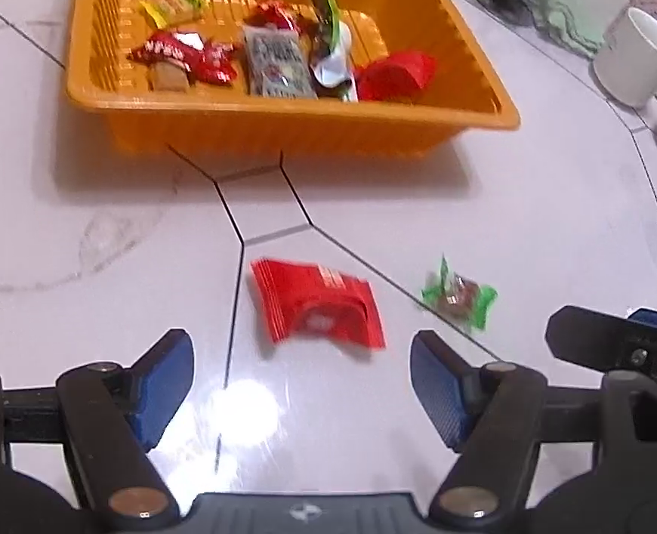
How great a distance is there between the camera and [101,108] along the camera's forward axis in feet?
0.785

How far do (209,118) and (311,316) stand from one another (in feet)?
0.389

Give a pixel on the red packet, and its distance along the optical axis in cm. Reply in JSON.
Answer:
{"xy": [319, 306], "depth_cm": 27.8}

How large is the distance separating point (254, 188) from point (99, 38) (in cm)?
12.9

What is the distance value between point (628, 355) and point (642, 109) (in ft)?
1.689

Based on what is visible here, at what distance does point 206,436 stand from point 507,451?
8.15 inches

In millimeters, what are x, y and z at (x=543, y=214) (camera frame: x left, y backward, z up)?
(-166, -410, 38)

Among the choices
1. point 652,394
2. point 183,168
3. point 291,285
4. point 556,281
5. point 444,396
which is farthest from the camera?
point 556,281

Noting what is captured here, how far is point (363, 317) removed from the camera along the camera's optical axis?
288 millimetres

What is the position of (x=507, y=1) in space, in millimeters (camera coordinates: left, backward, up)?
(-209, -569, 297)

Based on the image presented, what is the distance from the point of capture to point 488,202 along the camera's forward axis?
0.395 metres

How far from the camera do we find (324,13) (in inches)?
15.37

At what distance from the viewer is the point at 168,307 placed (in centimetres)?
28.0

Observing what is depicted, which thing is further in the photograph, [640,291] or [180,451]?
[640,291]

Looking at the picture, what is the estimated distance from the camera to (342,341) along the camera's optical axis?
30.4cm

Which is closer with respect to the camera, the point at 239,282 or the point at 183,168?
the point at 239,282

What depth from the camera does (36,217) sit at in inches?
10.89

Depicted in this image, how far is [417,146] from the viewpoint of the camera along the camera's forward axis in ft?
1.243
